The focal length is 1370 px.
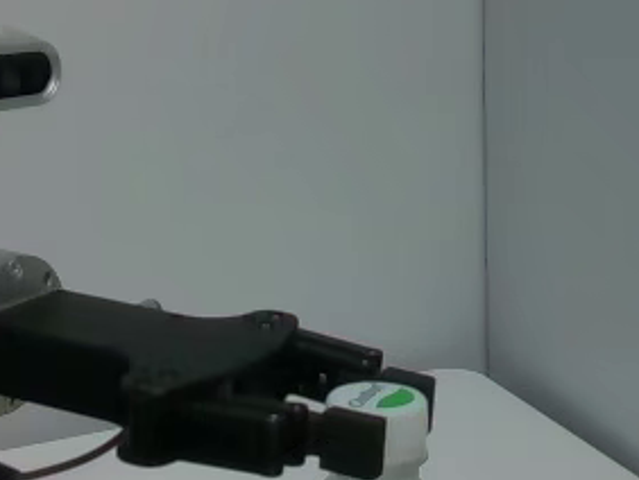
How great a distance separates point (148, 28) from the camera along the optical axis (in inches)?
33.33

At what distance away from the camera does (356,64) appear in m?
0.899

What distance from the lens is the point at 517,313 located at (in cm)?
92.2

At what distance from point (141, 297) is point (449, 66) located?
25.5 cm

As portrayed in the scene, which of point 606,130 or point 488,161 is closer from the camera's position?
point 606,130

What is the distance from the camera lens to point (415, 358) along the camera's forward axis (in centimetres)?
97.0

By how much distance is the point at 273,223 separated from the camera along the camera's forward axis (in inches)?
35.75

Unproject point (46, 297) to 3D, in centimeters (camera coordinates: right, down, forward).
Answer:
(-9.5, 2.0, 49.5)

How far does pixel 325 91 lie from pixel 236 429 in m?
0.499

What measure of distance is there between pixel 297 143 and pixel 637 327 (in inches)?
10.12

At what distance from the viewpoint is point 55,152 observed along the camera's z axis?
84.9 centimetres

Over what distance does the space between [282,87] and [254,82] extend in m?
0.018

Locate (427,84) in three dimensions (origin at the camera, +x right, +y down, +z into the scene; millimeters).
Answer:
(72, -105, 919)

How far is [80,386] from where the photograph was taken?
0.456 metres

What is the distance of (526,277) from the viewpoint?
0.904 meters

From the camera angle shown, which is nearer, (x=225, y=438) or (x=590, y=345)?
(x=225, y=438)

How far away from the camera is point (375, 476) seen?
40.3cm

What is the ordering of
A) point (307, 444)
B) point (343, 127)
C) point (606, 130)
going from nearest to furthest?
1. point (307, 444)
2. point (606, 130)
3. point (343, 127)

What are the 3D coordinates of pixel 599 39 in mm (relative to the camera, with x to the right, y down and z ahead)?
(161, -115, 776)

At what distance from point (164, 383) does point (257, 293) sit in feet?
1.601

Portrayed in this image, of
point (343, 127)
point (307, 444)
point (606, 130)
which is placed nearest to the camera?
point (307, 444)

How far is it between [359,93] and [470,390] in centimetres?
21.2
